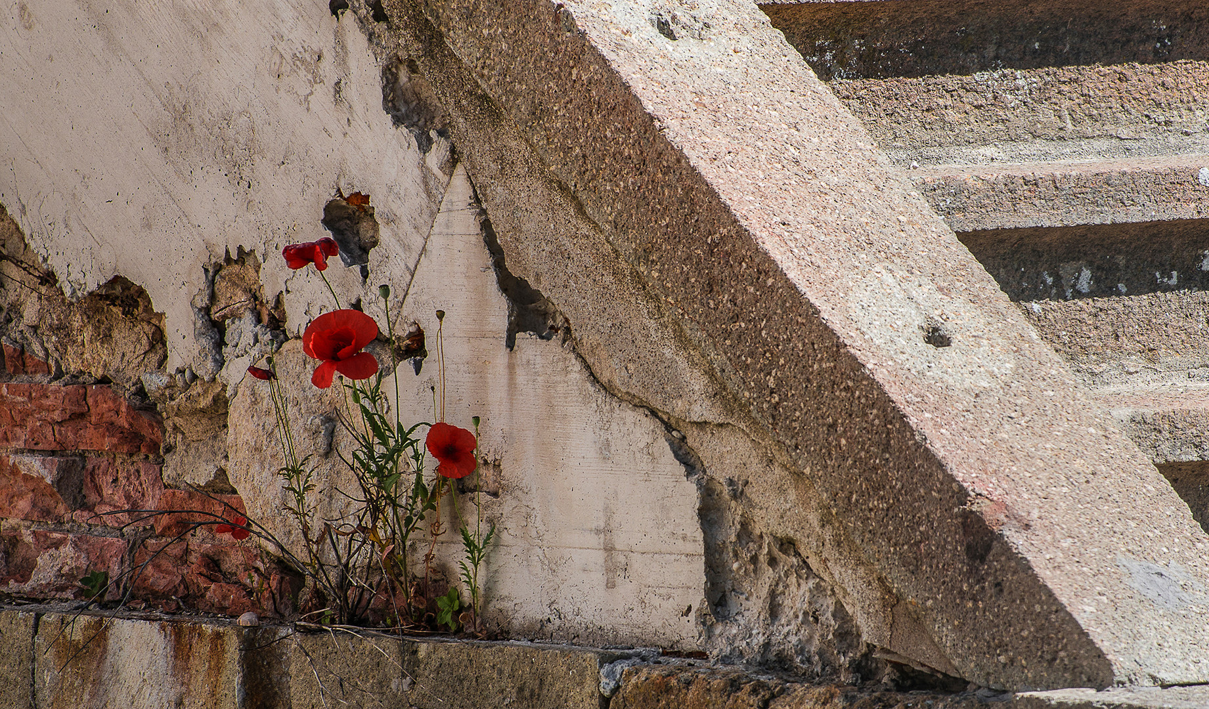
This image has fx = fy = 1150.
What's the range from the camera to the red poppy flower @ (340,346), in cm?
Looks like 102.6 cm.
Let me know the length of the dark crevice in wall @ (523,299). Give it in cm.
I'd say 11.9 cm.
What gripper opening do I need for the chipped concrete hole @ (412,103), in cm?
Somewhere near 4.6 cm.
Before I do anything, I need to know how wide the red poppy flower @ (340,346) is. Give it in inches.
Somewhere near 2.7 in.
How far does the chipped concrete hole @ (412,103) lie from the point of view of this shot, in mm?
Close to 1048 mm.
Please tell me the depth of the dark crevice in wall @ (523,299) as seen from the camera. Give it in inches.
40.6 in from the camera.
